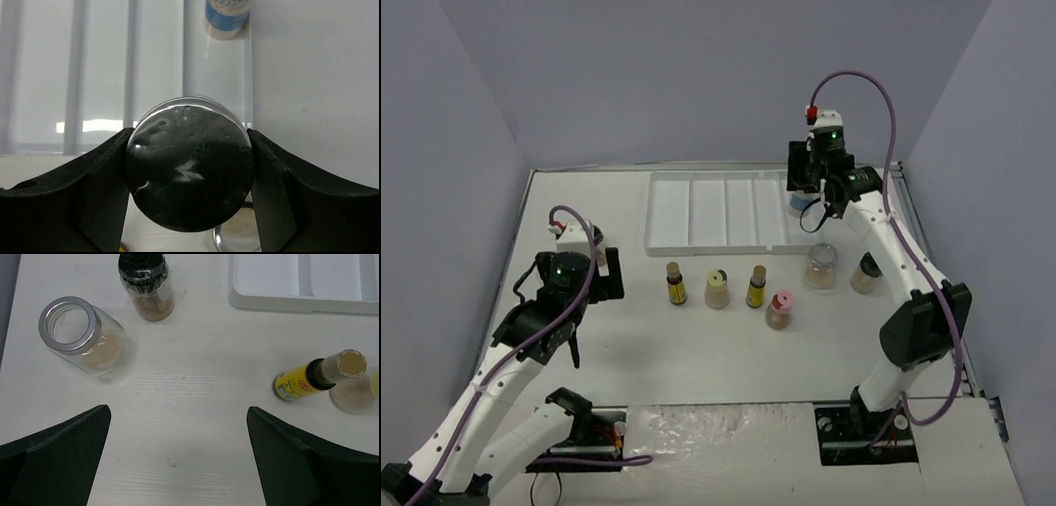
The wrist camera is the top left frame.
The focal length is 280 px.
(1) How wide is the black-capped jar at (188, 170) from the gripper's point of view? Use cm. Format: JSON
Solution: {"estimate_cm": 5.5}
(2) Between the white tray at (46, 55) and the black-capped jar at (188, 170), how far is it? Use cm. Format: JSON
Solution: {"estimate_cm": 38.0}
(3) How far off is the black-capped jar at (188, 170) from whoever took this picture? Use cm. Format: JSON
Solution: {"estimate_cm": 11.4}
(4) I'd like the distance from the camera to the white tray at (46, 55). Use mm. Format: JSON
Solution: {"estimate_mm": 413}
